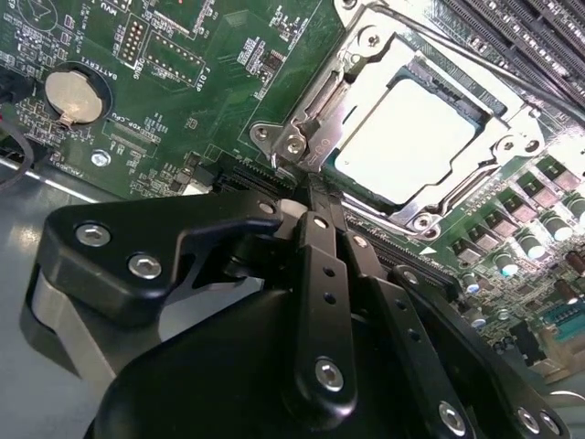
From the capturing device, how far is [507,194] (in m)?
0.160

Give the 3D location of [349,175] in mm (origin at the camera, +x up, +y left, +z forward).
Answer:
(17, -24, 147)

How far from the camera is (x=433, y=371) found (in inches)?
2.92

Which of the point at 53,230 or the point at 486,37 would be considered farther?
the point at 486,37

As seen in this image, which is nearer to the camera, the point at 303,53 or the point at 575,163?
the point at 303,53

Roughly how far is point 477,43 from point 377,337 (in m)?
0.103

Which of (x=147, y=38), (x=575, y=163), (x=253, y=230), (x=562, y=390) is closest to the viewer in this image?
(x=253, y=230)

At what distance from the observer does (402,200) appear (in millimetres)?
155

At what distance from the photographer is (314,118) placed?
5.30 inches

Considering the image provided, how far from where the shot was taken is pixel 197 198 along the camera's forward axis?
0.323ft

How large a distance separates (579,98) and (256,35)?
0.120m

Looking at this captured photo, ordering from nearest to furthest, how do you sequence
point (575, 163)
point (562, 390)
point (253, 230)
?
1. point (253, 230)
2. point (575, 163)
3. point (562, 390)

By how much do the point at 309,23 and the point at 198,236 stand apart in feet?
0.267

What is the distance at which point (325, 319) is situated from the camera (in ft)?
0.248

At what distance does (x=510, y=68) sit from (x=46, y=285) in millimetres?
152

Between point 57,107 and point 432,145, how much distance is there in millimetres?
142

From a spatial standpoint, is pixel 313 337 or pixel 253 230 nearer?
pixel 313 337

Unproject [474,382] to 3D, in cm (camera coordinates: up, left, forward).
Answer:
(-4.1, -4.5, 8.9)

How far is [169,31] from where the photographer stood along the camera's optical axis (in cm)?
12.3

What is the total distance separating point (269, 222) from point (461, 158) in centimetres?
8.6

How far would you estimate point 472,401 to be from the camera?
0.286ft

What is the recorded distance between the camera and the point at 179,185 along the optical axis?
0.160 meters

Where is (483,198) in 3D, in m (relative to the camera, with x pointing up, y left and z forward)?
(0.009, -0.087, 0.162)
